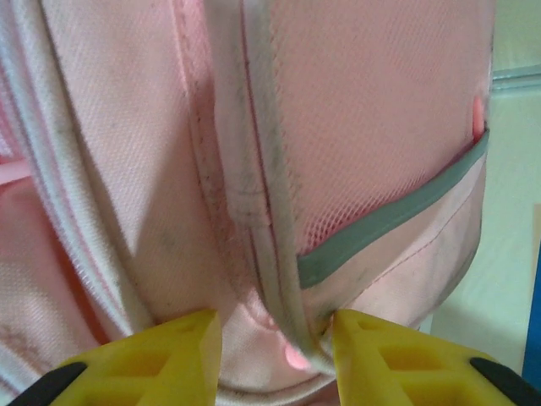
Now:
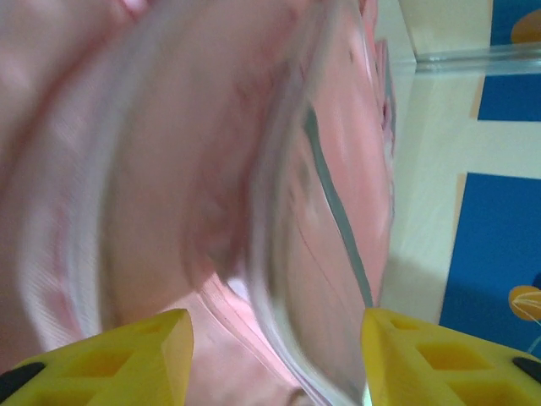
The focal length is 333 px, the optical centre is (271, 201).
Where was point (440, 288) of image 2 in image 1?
[518, 346]
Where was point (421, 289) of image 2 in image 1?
[491, 345]
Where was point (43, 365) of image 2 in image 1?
on the gripper
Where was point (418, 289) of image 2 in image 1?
[488, 345]
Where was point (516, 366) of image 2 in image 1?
on the gripper
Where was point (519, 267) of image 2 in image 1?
out of view
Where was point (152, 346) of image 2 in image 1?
on the gripper
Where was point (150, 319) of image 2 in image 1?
on the gripper
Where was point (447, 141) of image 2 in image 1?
[516, 169]
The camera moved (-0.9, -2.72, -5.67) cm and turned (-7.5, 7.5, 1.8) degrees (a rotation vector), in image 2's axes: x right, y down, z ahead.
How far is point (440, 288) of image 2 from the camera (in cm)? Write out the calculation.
In image 1: (518, 346)
Lens distortion: small
Corrected for the turn = (518, 346) rotated by (7.5, -7.5, -1.8) degrees = (451, 281)
Shift in x = 451 - 440 = 11 px
Pixels from centre = 451 - 271 = 180 px
Depth = (focal length * move right - pixels from centre * move ahead) / shift = (333 * (-0.9) - 180 * (-5.67)) / 11 = (-299.7 - (-1020.6)) / 11 = 720.9 / 11 = 65.5 cm
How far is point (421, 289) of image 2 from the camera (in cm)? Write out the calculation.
In image 1: (491, 345)
Lens distortion: small
Corrected for the turn = (491, 345) rotated by (7.5, -7.5, -1.8) degrees = (429, 282)
Shift in x = 429 - 421 = 8 px, too small to triangulate
Estimated depth ~ 68.3 cm
